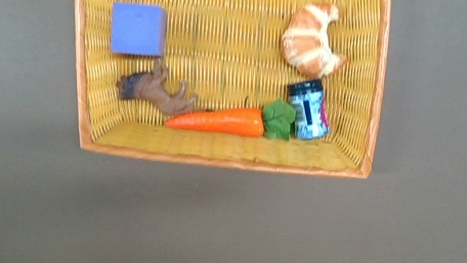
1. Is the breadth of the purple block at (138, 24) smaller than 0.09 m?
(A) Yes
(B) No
A
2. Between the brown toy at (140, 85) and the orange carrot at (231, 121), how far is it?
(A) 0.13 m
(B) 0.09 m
A
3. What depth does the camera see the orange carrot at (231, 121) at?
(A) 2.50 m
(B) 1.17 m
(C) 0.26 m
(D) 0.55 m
D
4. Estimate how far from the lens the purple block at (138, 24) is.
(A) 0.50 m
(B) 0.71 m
A
